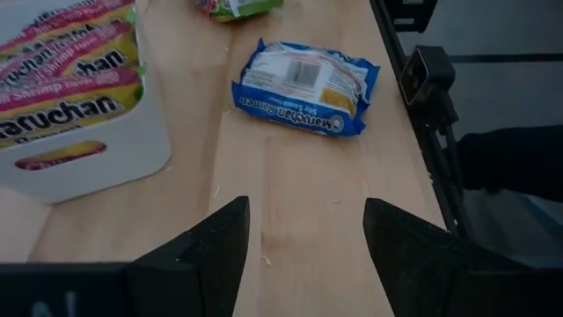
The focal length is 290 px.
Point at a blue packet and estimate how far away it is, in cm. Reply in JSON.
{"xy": [303, 88], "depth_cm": 27.3}
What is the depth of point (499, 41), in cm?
162.7
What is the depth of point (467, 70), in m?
1.491
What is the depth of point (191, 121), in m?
0.303
